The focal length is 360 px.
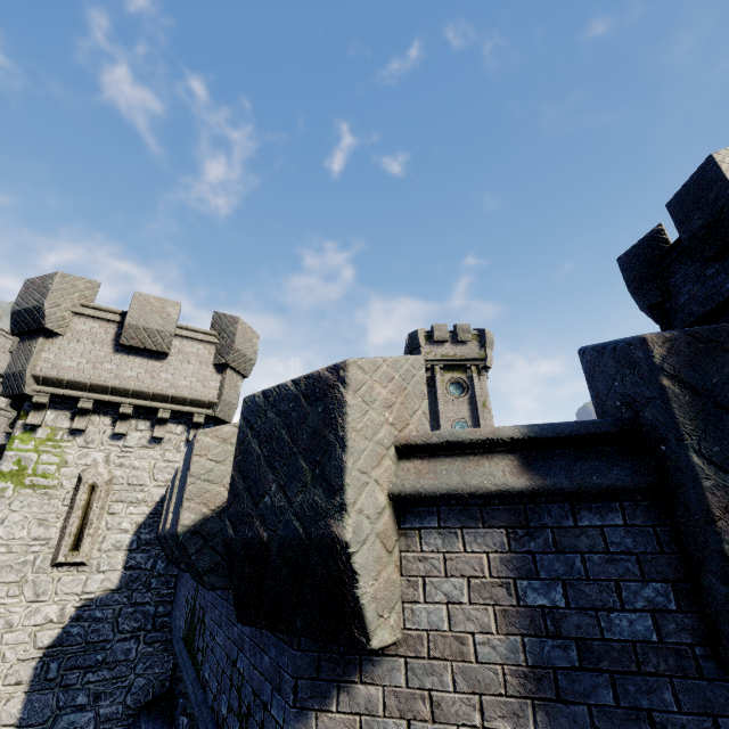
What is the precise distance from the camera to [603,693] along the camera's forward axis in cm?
204

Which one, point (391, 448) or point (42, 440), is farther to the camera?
point (42, 440)

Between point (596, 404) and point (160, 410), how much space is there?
11.6m

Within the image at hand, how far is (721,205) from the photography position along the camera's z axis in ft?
24.5

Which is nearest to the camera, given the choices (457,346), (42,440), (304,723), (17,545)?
(304,723)

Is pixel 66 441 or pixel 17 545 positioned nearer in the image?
pixel 17 545

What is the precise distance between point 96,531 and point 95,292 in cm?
721

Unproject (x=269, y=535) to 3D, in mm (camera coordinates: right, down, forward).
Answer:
(-690, 1244, 2645)

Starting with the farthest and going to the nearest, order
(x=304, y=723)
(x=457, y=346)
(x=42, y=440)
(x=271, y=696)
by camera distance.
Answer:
(x=457, y=346), (x=42, y=440), (x=271, y=696), (x=304, y=723)

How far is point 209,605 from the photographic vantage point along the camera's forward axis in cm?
540

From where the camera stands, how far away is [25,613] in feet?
28.0

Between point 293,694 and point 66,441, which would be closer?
point 293,694

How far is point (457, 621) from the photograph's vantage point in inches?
92.3

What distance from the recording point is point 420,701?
2.23 meters

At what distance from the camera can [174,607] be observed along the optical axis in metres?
9.05

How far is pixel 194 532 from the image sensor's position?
14.5ft

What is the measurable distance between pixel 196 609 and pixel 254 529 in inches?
198

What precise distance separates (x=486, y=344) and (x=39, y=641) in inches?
1293

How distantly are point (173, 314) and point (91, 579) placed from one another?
758cm

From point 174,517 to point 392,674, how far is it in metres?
3.71

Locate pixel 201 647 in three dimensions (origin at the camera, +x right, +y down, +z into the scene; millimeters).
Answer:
(-2368, 4101, 5281)

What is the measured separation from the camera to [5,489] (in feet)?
30.1

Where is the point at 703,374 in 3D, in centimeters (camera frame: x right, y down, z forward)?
(202, 6, 217)
